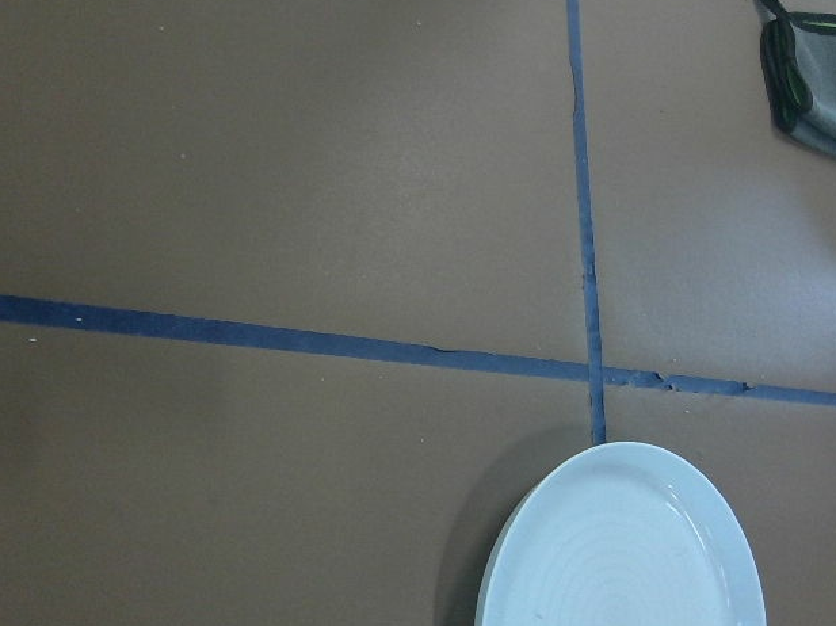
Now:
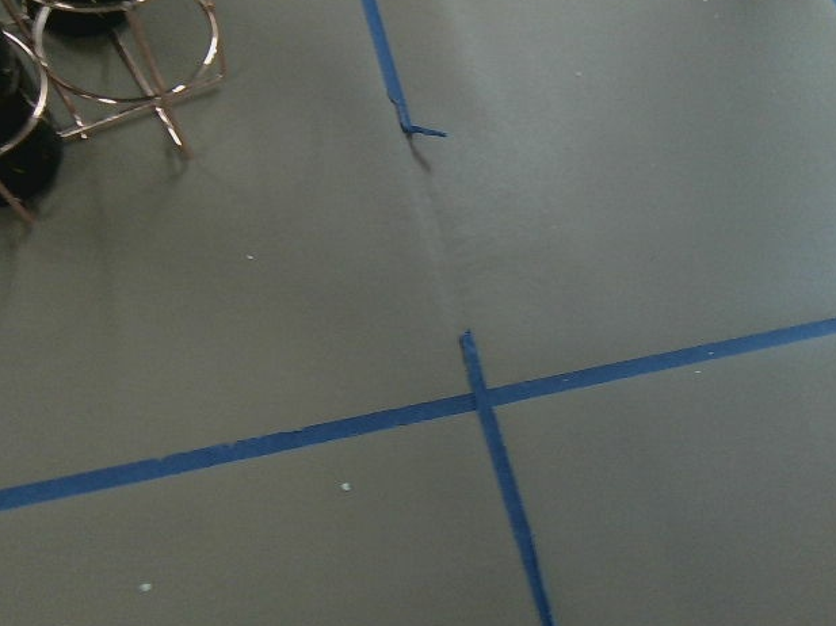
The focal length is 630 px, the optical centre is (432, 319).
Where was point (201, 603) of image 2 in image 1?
out of view
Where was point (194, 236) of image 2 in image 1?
out of view
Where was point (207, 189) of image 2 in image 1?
out of view
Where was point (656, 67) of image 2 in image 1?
out of view
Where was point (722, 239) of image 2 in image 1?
[181, 172]
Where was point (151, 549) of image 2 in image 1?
out of view
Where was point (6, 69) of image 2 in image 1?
out of view
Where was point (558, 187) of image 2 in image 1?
out of view
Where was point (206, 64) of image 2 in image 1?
out of view
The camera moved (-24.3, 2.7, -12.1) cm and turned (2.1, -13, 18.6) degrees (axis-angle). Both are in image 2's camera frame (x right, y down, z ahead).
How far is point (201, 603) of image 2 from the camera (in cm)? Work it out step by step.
Match in image 1: out of view, so can't triangulate
Estimated depth ≈ 28.7 cm
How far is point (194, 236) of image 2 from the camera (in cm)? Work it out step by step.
Match in image 1: out of view, so can't triangulate
Estimated depth ≈ 34.6 cm
